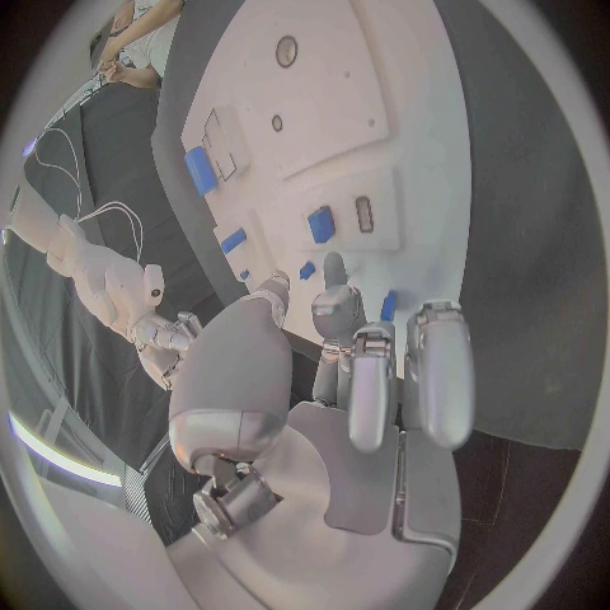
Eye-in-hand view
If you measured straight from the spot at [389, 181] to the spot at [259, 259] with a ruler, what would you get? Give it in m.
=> 0.20
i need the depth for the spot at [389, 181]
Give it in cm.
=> 10
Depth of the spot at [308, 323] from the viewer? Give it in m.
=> 0.30
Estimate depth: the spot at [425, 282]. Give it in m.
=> 0.12
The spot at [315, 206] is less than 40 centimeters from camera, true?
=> Yes
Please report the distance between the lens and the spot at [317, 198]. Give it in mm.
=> 141
